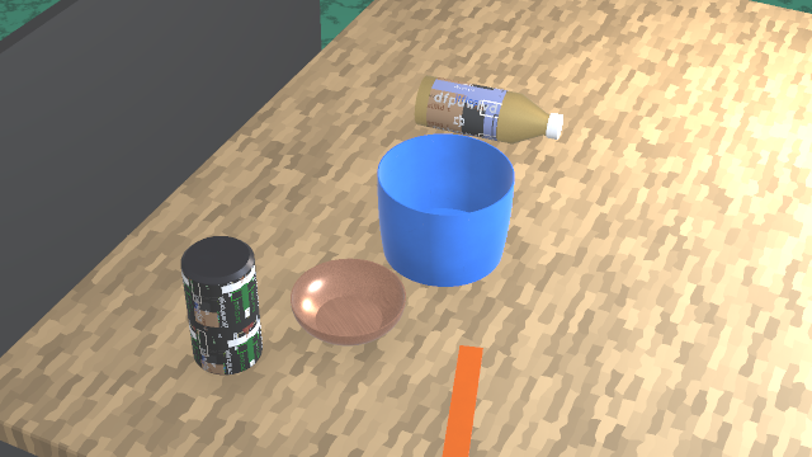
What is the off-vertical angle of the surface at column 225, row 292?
0 degrees
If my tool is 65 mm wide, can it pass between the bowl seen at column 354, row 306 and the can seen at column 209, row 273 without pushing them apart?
no
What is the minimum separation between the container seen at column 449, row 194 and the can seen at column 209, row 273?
163 mm
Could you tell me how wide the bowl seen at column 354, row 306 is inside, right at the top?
110 mm
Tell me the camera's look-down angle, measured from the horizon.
39 degrees
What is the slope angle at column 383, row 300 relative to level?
36 degrees
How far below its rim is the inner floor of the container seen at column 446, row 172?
95 mm
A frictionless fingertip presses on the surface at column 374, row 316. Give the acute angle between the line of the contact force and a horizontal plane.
89 degrees
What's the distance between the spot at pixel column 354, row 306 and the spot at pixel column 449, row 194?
193 mm
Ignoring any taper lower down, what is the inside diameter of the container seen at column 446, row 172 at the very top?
137 mm
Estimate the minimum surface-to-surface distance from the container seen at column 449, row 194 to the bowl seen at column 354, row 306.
28 mm
